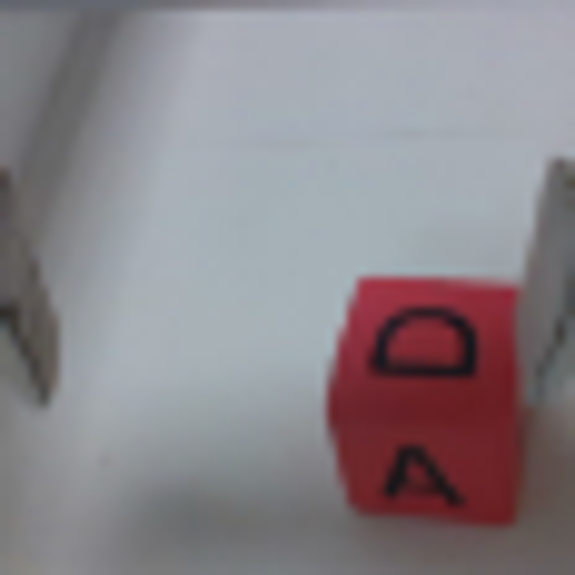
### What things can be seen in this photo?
A red lettered block and two gripper fingers

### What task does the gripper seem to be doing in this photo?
Picking up or placing a red block

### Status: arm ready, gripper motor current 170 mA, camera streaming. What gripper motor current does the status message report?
170 mA

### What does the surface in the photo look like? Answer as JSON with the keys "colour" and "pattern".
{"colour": "white or light grey", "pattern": "plain"}

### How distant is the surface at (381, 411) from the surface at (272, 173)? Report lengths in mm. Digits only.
108

